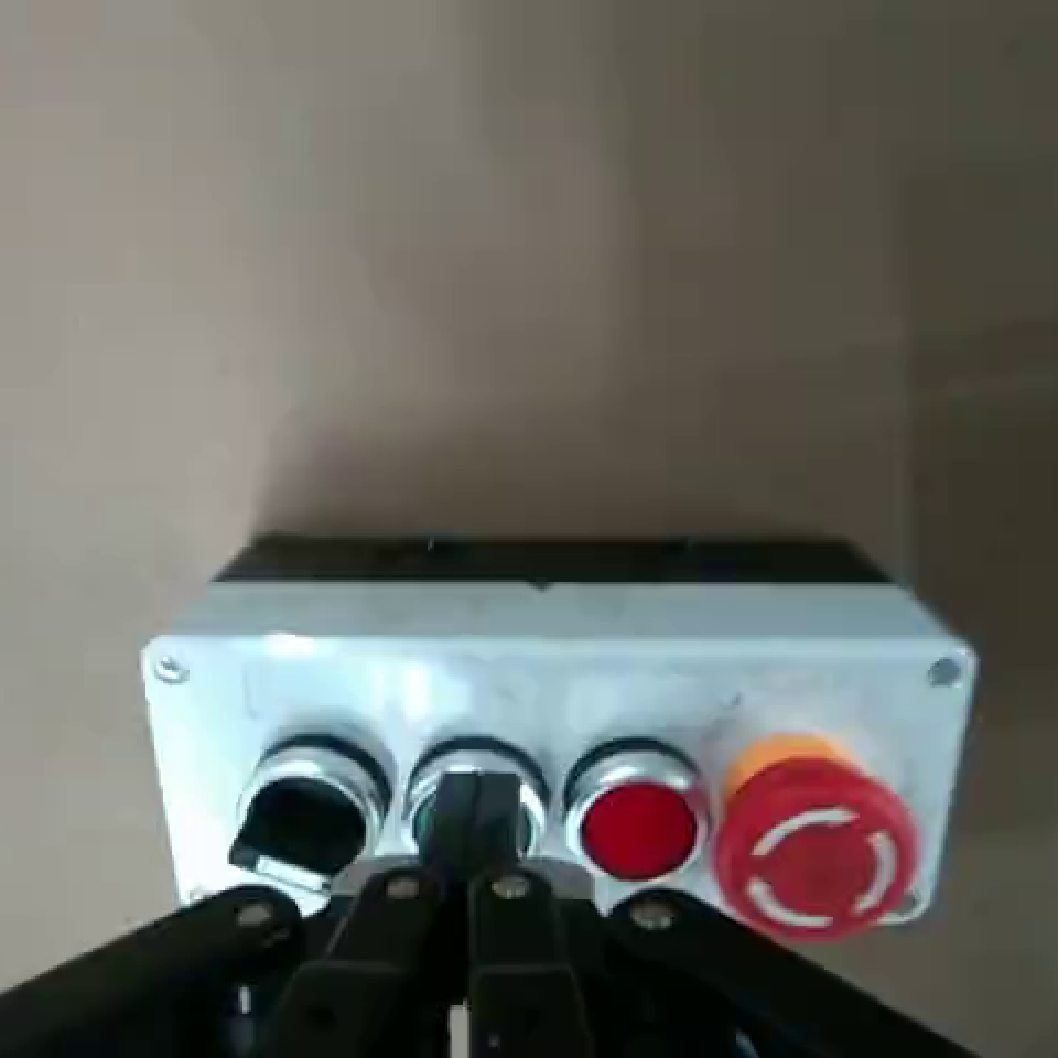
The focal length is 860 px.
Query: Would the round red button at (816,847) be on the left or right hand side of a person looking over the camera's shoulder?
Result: right
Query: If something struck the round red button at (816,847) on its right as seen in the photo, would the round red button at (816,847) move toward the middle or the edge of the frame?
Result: the middle
